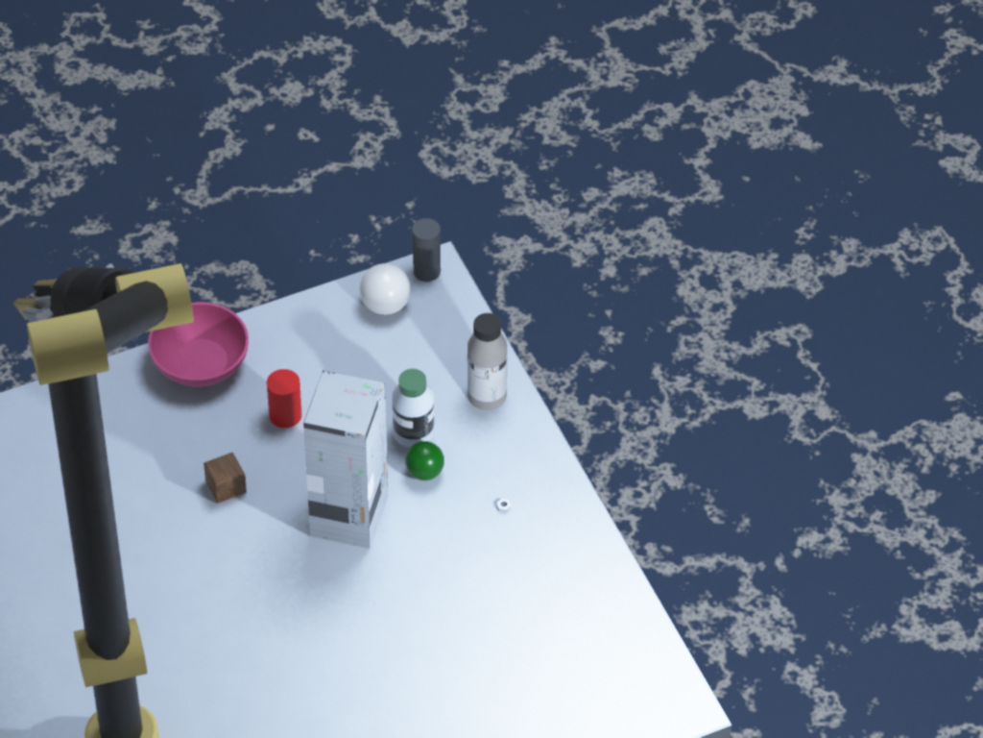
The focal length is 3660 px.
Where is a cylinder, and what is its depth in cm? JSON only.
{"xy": [284, 398], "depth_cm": 395.4}
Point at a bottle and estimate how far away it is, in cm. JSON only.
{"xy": [413, 408], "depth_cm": 392.8}
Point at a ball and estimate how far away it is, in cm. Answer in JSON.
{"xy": [424, 460], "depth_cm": 391.9}
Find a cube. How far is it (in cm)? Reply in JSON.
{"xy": [225, 478], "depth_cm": 391.0}
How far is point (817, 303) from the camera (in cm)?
520.1
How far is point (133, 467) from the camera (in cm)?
396.1
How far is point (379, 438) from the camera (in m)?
3.819
